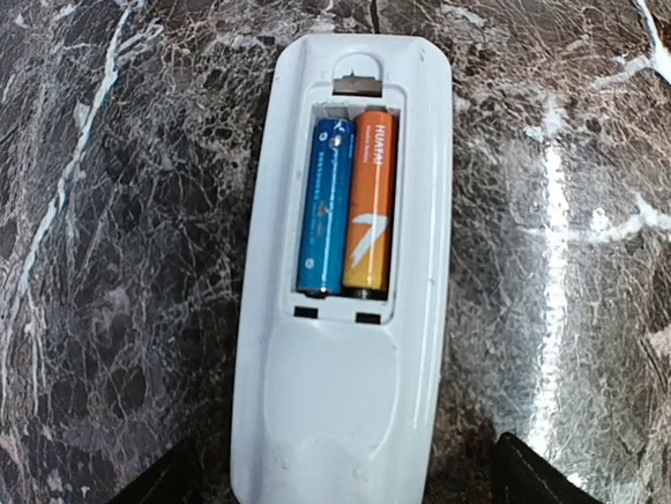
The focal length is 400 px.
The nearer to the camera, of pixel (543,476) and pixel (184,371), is pixel (543,476).
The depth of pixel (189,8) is 12.7 centimeters.
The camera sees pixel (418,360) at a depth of 8.3 centimeters.
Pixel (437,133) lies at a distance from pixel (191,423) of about 10.5 centimeters.
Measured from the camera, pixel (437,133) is 9.0 centimeters away.
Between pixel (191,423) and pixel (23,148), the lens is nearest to pixel (191,423).
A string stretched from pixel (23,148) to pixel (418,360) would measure 17.0 centimeters.
